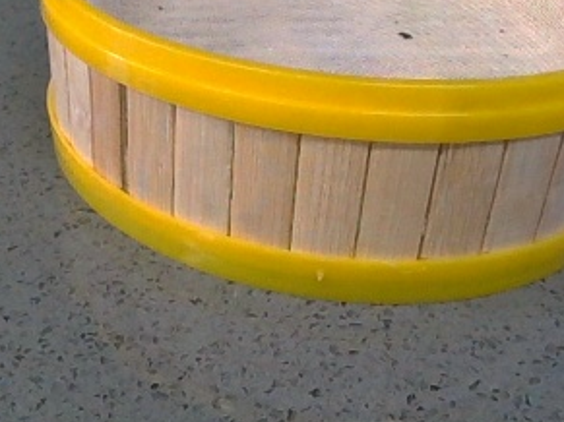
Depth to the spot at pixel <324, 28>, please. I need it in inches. 12.3in.
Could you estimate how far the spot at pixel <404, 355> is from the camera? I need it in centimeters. 20.3cm.
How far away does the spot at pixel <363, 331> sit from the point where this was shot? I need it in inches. 8.2in.
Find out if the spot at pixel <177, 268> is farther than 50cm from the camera No.
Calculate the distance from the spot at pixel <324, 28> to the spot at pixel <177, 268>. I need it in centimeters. 13.6cm.
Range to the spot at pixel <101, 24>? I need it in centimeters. 20.5cm.
